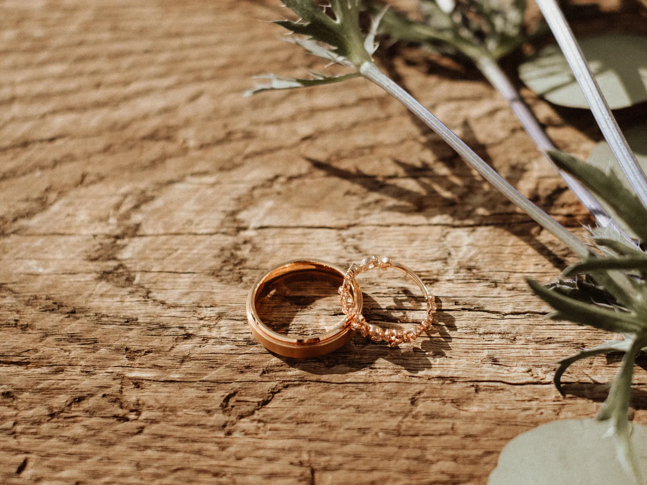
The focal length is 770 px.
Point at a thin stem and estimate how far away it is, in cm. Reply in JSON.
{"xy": [474, 159], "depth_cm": 15.7}
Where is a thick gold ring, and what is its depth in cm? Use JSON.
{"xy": [294, 341], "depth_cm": 15.9}
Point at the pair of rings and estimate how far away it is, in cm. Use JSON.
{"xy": [345, 303], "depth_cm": 16.7}
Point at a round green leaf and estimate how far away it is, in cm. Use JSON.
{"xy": [610, 71], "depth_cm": 19.1}
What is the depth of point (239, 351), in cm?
16.5
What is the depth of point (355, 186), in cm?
18.9
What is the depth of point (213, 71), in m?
0.212
